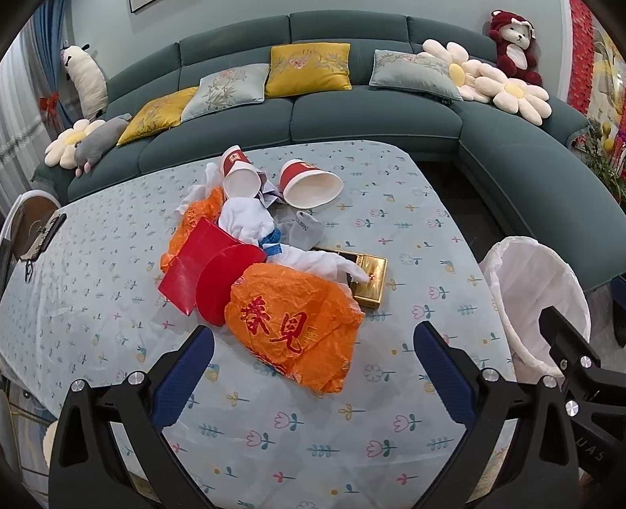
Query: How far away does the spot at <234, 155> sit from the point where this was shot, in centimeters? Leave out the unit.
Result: 31.5
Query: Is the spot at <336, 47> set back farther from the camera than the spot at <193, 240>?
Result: yep
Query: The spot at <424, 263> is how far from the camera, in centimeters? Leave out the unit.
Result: 26.1
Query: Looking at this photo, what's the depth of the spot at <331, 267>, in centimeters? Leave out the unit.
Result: 21.4
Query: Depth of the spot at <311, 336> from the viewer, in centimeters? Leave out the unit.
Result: 19.5
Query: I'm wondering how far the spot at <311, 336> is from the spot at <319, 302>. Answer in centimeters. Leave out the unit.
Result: 3.0
